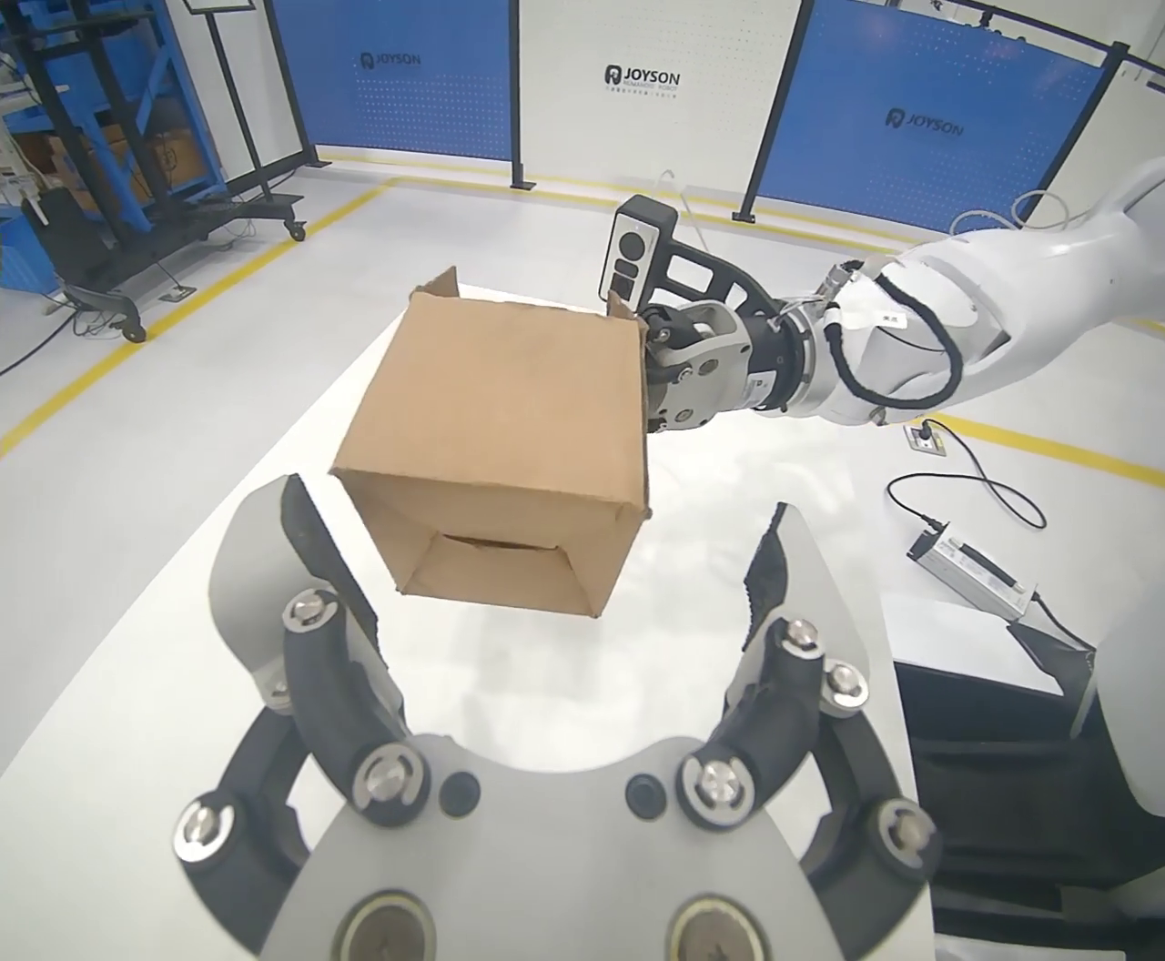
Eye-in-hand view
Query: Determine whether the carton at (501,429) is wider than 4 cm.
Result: yes
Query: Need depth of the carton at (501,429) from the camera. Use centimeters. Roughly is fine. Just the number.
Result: 12
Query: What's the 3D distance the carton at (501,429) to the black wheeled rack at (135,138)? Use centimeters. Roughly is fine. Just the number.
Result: 284
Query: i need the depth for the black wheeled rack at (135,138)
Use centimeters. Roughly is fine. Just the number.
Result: 168
